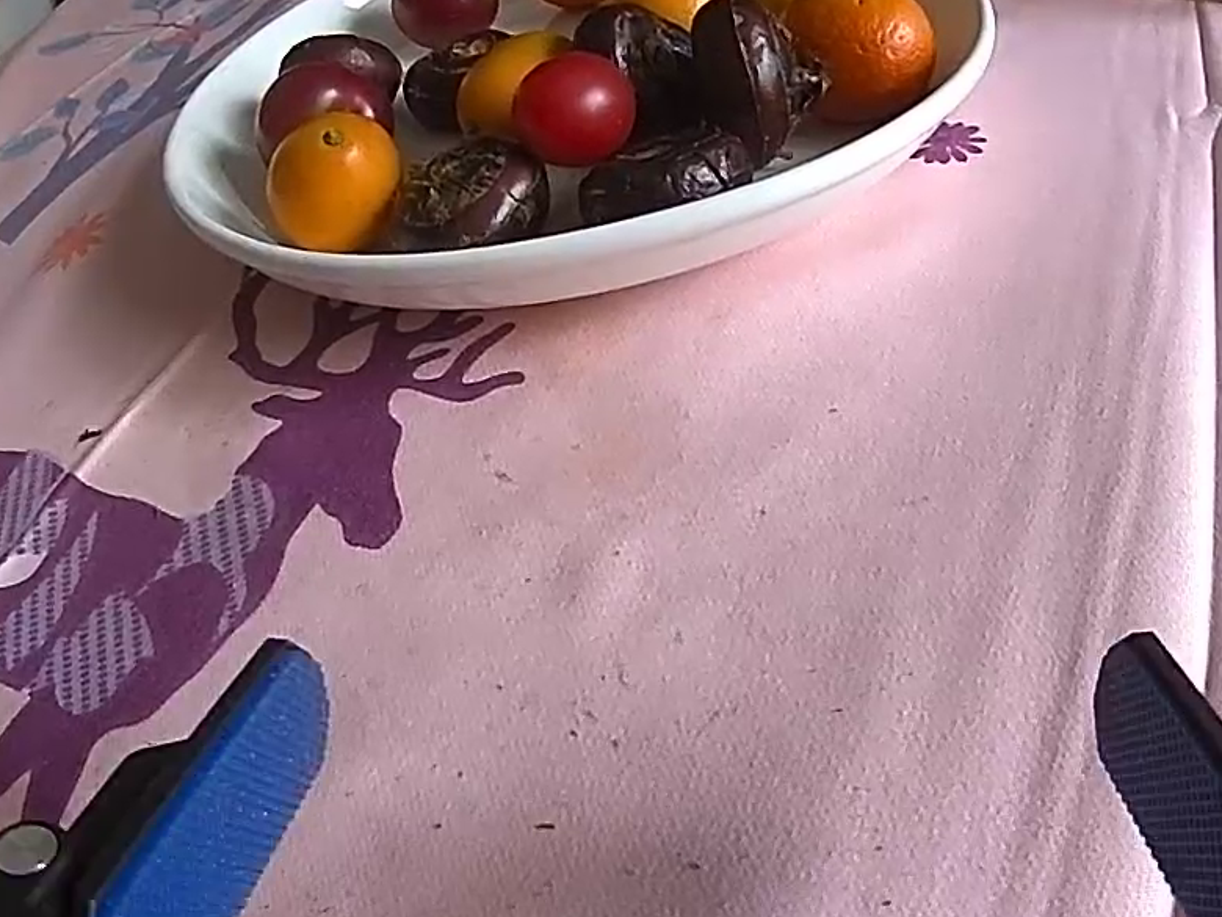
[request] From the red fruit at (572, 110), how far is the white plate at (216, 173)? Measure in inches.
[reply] The distance separating the red fruit at (572, 110) and the white plate at (216, 173) is roughly 4.8 in.
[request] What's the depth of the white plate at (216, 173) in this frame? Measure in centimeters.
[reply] Looking through the camera, the white plate at (216, 173) is about 26.0 cm away.
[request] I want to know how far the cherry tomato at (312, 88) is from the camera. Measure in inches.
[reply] From the viewpoint of this photo, the cherry tomato at (312, 88) is 9.8 in away.
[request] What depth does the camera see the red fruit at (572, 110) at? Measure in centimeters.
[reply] The distance from the camera to the red fruit at (572, 110) is 22.4 cm.
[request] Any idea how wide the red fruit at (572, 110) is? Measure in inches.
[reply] The span of the red fruit at (572, 110) from edge to edge is 1.2 in.
